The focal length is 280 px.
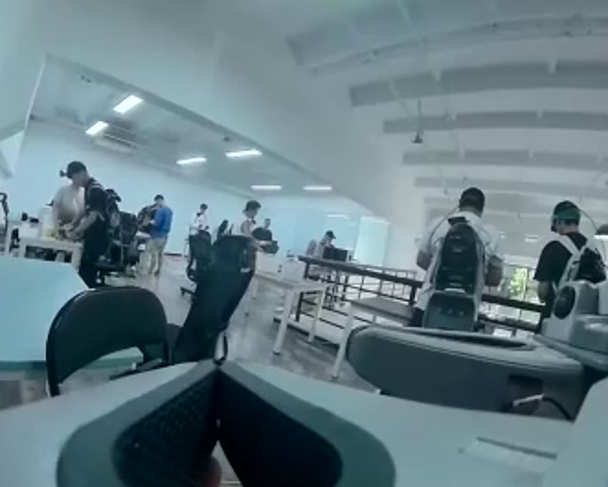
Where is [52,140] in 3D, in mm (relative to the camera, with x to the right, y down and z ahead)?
(-4378, -1870, 3387)

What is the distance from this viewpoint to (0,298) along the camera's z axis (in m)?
0.574

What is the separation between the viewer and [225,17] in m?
2.106

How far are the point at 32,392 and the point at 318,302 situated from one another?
2916mm

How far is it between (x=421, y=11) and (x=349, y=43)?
31.43 inches

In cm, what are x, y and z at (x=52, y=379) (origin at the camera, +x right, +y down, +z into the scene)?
(-50.1, 30.9, 39.4)

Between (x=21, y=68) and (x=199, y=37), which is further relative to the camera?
(x=199, y=37)

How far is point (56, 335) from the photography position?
0.413 m

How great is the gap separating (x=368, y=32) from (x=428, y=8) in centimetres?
63.7

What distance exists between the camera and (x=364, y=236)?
555.0 cm

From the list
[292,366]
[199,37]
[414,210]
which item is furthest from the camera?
[414,210]

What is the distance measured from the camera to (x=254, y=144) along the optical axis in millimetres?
2796

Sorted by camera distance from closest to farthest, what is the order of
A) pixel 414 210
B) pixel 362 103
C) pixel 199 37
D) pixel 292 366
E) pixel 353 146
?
pixel 199 37
pixel 292 366
pixel 362 103
pixel 353 146
pixel 414 210

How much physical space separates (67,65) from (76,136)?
3.664 m

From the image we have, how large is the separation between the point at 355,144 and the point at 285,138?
6.336 feet

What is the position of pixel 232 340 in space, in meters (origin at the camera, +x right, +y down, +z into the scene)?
(-0.724, 1.059, 2.832)

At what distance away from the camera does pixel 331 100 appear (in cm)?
381.8

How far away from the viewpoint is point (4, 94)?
814 millimetres

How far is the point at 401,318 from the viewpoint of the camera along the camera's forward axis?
7.592ft

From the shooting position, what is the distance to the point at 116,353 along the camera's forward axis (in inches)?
24.14

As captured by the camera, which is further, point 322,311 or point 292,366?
point 322,311

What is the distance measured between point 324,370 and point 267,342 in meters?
0.740

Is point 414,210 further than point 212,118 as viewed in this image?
Yes
